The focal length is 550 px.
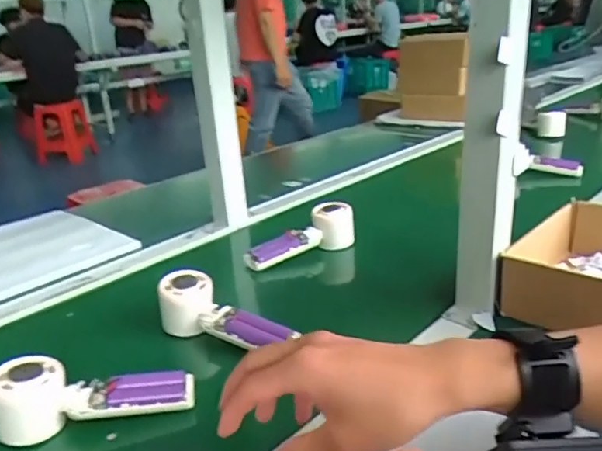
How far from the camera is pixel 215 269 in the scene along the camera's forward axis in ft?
2.894

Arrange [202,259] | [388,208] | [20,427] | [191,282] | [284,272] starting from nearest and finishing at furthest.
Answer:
[20,427], [191,282], [284,272], [202,259], [388,208]

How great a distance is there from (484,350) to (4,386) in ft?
1.241

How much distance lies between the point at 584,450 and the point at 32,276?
0.710 metres

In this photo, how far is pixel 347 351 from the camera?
12.73 inches

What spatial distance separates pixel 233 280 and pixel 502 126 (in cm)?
51.6

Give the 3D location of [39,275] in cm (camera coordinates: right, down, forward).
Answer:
(-36.8, 7.0, 77.8)

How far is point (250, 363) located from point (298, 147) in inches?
51.77

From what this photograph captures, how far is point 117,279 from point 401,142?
0.843m

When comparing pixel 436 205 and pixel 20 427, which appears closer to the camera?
pixel 20 427

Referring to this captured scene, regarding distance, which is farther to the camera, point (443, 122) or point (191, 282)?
point (443, 122)

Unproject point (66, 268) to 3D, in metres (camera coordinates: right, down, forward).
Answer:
(-0.334, 0.061, 0.786)

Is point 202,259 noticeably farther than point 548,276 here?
Yes

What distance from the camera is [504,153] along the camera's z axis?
1.783 ft

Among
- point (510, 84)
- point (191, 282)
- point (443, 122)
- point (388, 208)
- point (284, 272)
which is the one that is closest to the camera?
point (510, 84)

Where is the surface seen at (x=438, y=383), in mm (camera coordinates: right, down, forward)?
(78, 89, 309)

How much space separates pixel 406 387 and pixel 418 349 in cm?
2.7

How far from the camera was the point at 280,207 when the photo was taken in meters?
0.987

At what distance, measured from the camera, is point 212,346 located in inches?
23.66

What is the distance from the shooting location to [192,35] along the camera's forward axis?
803 millimetres

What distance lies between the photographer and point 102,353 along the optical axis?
0.649 metres

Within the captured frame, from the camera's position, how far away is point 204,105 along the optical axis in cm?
82.5

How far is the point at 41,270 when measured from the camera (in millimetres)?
788
